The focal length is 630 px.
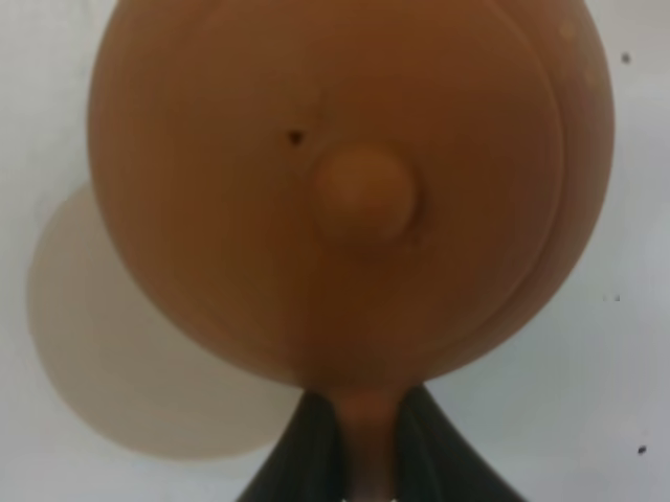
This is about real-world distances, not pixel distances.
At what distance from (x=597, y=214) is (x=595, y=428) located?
0.272 feet

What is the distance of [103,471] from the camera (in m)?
0.232

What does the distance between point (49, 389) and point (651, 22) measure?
0.801 ft

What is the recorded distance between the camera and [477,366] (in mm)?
234

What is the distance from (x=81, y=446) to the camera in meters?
0.230

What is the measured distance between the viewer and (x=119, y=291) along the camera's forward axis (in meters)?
0.221

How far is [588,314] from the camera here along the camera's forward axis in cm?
23.5

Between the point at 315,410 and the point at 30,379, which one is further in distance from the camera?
the point at 30,379

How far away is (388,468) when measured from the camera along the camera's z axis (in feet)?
0.346

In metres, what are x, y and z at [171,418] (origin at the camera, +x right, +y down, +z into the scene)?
(-0.059, 0.060, 0.231)

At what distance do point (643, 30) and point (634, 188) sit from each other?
0.054 m

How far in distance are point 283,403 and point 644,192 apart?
0.151 meters

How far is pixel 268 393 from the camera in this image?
232 mm

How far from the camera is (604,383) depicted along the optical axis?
239 millimetres

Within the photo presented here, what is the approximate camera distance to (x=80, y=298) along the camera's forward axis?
22.1 centimetres

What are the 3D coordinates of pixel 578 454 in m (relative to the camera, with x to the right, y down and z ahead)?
(0.093, 0.076, 0.242)

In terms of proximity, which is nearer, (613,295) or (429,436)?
(429,436)

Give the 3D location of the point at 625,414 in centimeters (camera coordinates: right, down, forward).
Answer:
(11.0, 6.0, 24.0)

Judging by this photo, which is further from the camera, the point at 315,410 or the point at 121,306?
the point at 121,306

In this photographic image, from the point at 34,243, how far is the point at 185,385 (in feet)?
0.235

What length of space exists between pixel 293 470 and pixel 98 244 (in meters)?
0.155
